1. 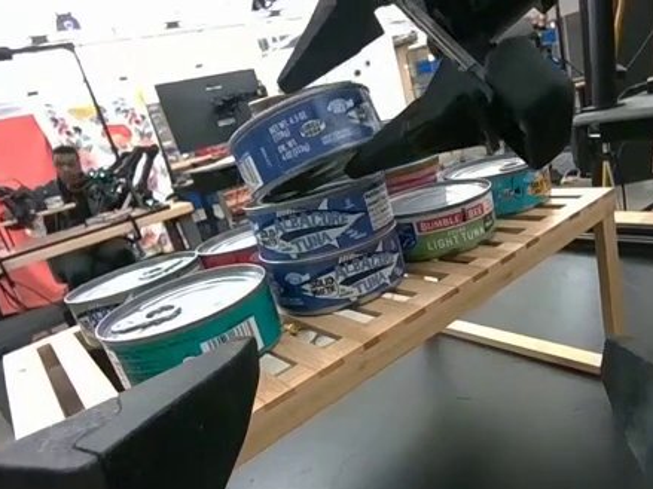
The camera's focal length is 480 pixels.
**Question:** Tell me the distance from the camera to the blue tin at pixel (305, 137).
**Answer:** 23.9 cm

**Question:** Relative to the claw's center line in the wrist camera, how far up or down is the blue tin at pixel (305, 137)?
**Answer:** 3.7 cm up

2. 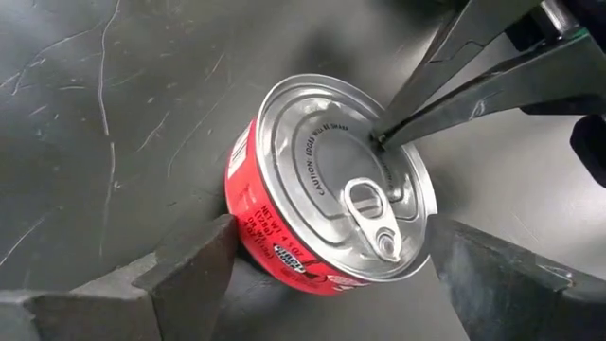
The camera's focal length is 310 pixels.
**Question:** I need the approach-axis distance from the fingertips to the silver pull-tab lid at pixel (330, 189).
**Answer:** 1.0 cm

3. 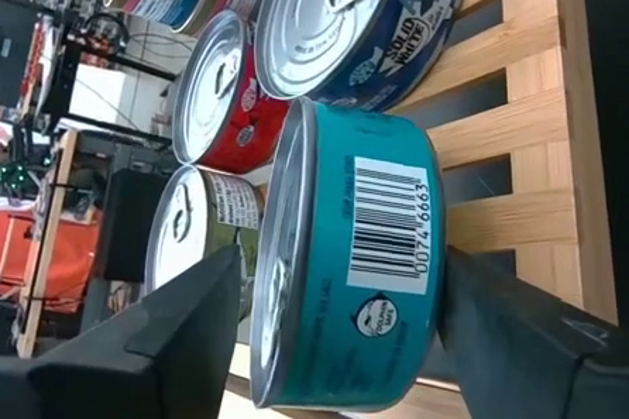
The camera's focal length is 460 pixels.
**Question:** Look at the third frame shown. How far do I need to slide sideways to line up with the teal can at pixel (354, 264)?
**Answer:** 0.2 cm right

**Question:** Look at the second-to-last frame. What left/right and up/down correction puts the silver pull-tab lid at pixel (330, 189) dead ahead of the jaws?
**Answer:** 0.1 cm left, 1.0 cm up

